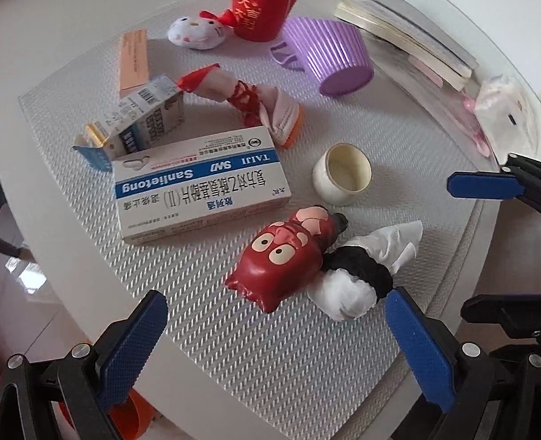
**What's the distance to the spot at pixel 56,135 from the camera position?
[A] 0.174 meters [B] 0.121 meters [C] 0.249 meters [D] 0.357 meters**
A

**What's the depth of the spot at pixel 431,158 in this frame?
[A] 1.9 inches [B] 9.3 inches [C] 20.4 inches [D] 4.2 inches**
B

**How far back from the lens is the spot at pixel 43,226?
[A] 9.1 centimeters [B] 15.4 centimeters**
B

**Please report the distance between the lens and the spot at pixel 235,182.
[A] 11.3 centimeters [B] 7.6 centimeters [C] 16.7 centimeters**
C

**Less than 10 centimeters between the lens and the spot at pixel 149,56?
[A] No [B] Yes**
A

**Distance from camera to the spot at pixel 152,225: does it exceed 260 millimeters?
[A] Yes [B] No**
B

